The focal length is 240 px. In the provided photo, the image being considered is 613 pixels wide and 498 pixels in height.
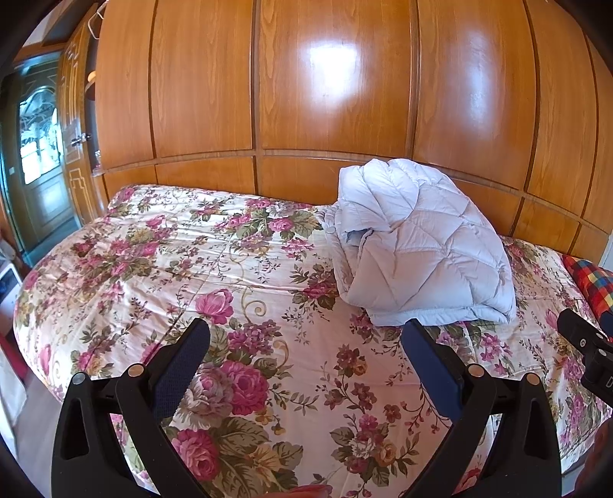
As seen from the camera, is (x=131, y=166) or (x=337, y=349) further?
(x=131, y=166)

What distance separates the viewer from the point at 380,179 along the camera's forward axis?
1.087 ft

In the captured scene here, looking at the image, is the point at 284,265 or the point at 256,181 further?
the point at 256,181

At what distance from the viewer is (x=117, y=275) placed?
1.140ft

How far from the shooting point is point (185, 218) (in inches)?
20.88

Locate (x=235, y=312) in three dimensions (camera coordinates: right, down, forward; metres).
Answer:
(-0.095, 0.077, 0.302)

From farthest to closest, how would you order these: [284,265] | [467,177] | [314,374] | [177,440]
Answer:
[467,177] → [284,265] → [314,374] → [177,440]

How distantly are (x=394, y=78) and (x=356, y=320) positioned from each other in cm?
52.5

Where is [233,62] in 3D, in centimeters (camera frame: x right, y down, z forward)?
(-19.1, -50.2, 44.2)

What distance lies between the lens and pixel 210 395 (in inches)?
7.56

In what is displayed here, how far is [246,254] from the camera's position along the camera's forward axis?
1.377ft

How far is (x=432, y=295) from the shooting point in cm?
22.9

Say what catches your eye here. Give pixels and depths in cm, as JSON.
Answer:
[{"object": "pale lilac quilted jacket", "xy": [417, 245], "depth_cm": 26.5}, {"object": "floral bedspread", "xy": [245, 268], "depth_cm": 38.3}]

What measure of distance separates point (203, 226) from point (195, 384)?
15.31 inches

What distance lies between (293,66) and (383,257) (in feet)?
1.648

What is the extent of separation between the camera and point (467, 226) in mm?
290

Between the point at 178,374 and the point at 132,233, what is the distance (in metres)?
0.577

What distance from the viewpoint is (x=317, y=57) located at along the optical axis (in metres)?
0.413
